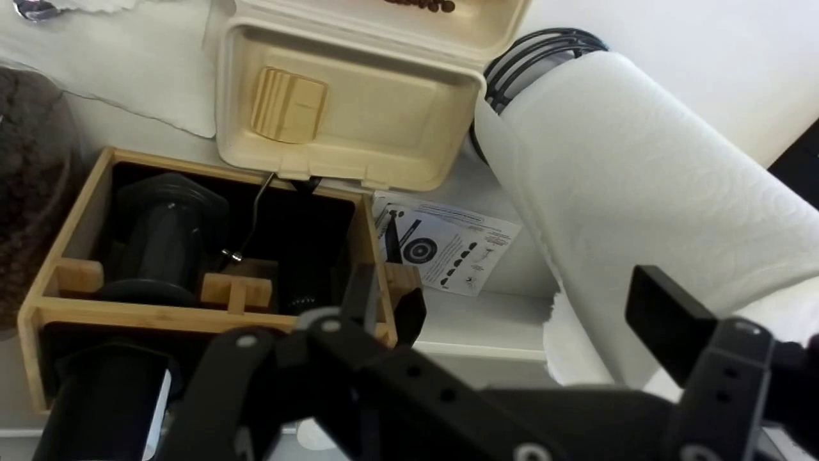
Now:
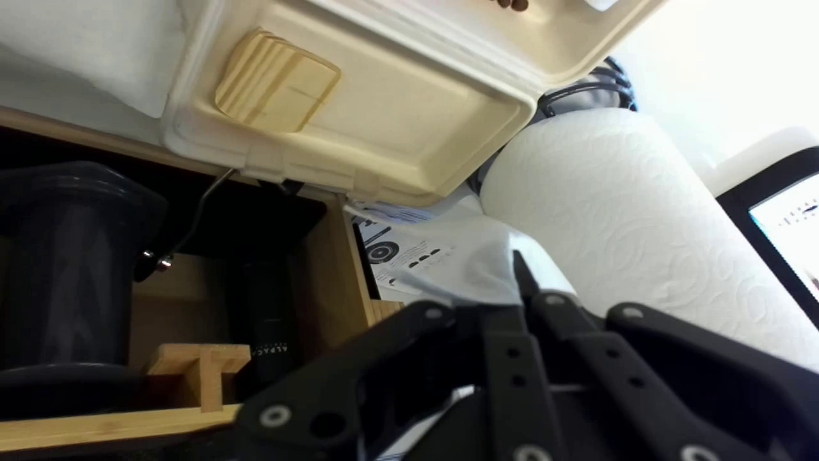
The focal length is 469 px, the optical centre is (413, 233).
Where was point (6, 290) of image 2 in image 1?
[124, 253]
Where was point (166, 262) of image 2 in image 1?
[237, 258]
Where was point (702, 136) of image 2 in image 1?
[711, 90]
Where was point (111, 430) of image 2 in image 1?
[168, 317]
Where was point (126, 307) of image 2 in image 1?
[195, 265]
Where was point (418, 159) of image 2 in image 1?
[418, 152]
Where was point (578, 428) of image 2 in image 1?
on the gripper
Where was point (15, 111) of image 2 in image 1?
[135, 151]
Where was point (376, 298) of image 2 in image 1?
[395, 267]
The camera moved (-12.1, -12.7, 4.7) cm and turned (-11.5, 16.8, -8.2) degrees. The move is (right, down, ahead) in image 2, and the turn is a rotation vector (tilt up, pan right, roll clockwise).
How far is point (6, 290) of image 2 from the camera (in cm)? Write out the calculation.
In image 1: (124, 253)
Lens distortion: small
With the camera's turn undone = (124, 253) rotated by (11.5, -16.8, 8.2) degrees = (-119, 83)
Parallax in y = 83 - 290 = -207 px
Pixels from centre = 83 - 233 = -150 px
Depth = (focal length * move down - pixels from centre * move ahead) / parallax = (469 * (-12.7) - (-150) * 4.7) / (-207) = (-5956.3 - (-705)) / (-207) = -5251.3 / (-207) = 25.4 cm
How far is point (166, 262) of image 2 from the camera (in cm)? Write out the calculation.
In image 1: (237, 258)
Lens distortion: small
With the camera's turn undone = (237, 258) rotated by (11.5, -16.8, 8.2) degrees = (55, 117)
Parallax in y = 117 - 262 = -145 px
Pixels from centre = 117 - 233 = -116 px
Depth = (focal length * move down - pixels from centre * move ahead) / parallax = (469 * (-12.7) - (-116) * 4.7) / (-145) = (-5956.3 - (-545.2)) / (-145) = -5411.1 / (-145) = 37.3 cm
